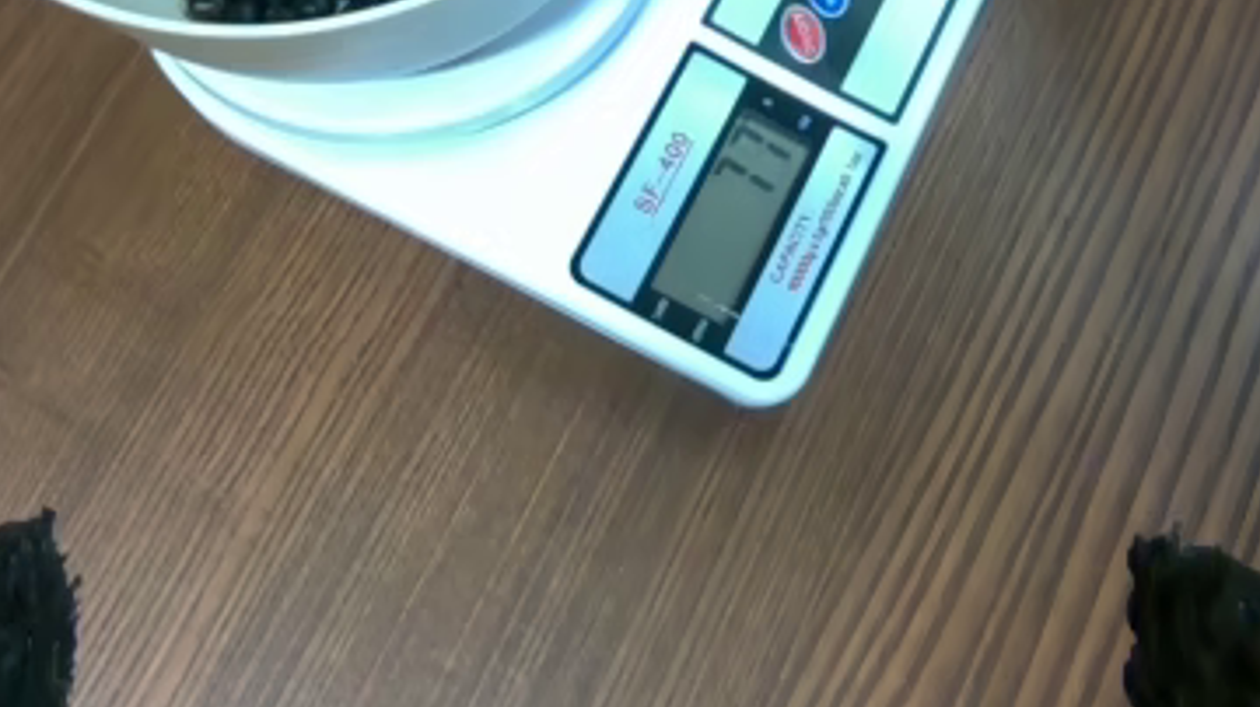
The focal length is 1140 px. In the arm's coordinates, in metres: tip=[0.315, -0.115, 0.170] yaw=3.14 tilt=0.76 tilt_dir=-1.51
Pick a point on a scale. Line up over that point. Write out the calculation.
Scale: pixel (649, 159)
Spot straight below the gripper: (659, 564)
Gap right in the image ≈ -0.002 m
Gap up in the image ≈ 0.094 m
Image right, in the arm's axes = (cos(yaw), sin(yaw)) = (cos(3.14), sin(3.14)) = (-1.000, 0.002)
Image up, in the arm's axes = (-sin(yaw), cos(yaw)) = (-0.002, -1.000)
Move = gap right × image right + gap up × image up = -0.002 × (-1.000, 0.002) + 0.094 × (-0.002, -1.000) = (0.002, -0.094) m
Goal = tip + move = (0.315, -0.115) + (0.002, -0.094) = (0.317, -0.209) m
Length of the move = √(0.002² + (-0.094)²) = 0.094 m
Lined up before moving (within 0.02 m)? 0.094 ≥ 0.02, so no
